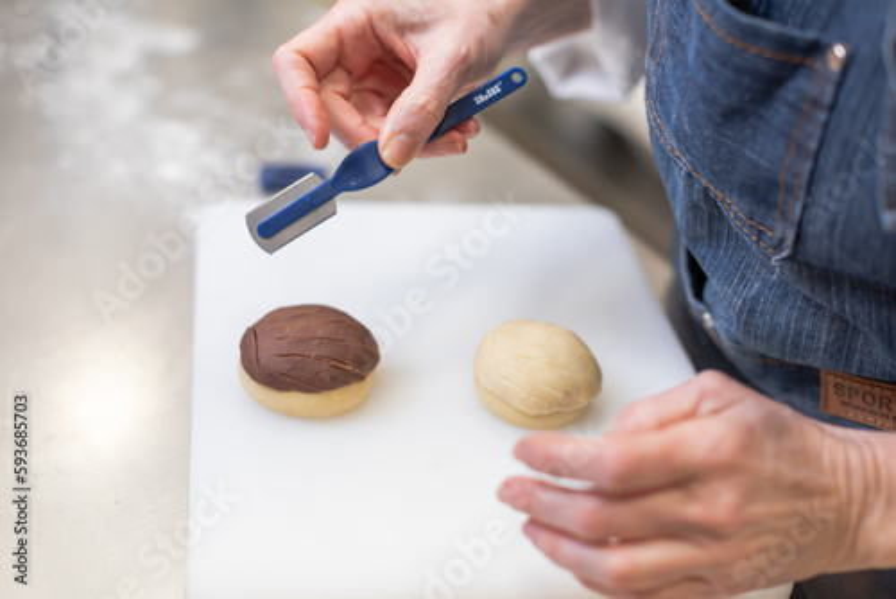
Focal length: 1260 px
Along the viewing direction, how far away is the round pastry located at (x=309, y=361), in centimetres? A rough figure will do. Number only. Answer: 63
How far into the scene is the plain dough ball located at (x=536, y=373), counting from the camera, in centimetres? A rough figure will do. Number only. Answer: 64
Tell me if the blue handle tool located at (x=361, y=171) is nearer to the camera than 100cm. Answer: yes
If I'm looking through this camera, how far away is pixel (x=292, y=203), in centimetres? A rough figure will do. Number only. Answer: 62
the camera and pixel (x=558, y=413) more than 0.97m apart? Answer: no
